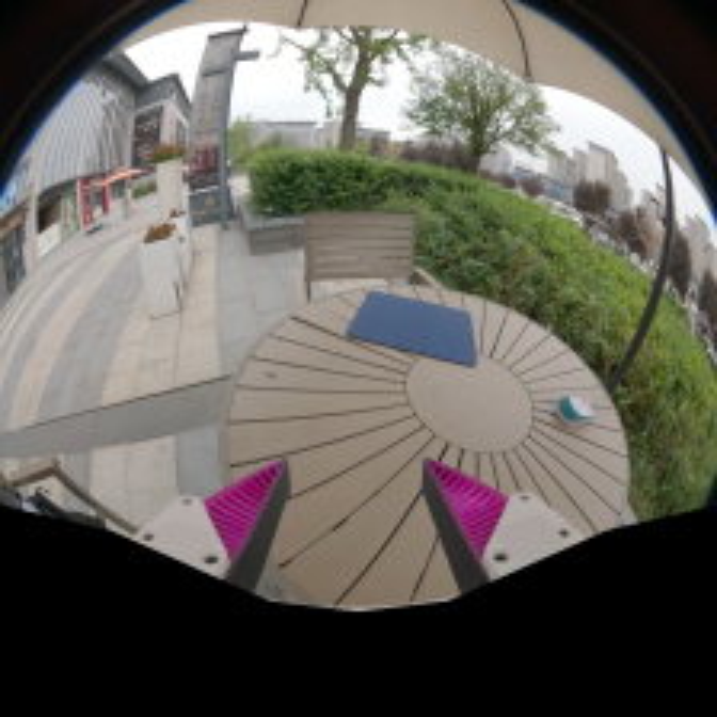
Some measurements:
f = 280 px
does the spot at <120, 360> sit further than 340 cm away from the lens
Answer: no
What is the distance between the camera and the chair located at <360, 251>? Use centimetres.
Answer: About 109.3 cm from the camera.
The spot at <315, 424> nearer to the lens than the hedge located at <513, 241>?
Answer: yes
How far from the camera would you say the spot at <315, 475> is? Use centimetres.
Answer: Somewhere near 31.3 cm.
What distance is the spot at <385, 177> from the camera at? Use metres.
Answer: It's 3.101 m away.
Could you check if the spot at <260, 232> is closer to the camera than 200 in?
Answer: yes
